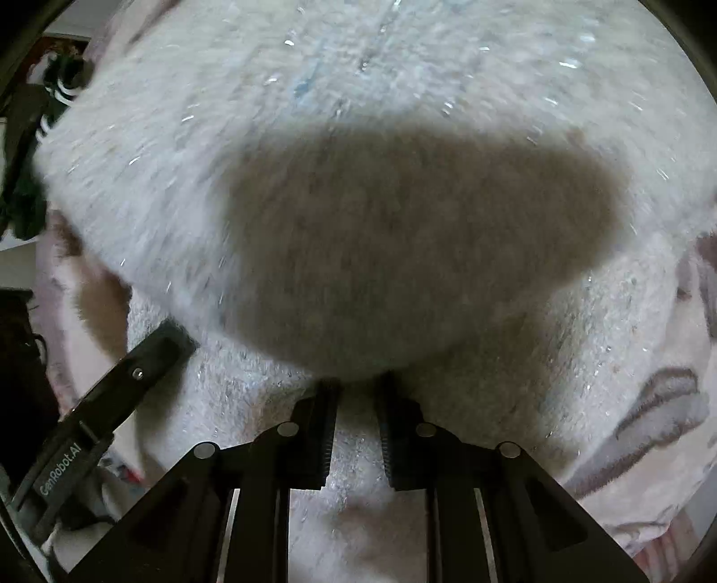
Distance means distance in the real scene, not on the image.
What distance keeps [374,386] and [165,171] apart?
0.110m

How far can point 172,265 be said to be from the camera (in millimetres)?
79

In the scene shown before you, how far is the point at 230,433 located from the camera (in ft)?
0.307

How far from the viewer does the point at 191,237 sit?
2.97 inches

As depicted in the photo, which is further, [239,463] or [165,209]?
[165,209]

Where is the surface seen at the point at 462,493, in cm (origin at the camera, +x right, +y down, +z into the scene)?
(1.9, 4.2, 4.4)

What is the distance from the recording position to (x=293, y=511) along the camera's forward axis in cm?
10.2

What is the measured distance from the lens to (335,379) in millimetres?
86

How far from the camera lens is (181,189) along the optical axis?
72 mm

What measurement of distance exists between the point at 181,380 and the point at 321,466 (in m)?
0.078

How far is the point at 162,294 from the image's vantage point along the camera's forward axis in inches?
3.27

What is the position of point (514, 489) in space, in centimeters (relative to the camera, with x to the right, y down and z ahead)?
(3.2, 4.4, 4.3)

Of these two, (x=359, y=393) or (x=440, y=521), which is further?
(x=359, y=393)

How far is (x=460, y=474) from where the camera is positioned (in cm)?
4.9

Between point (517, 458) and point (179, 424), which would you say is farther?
point (179, 424)

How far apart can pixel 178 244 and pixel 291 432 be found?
7.4cm

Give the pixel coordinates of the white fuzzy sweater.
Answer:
(403,233)

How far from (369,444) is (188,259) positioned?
92 mm
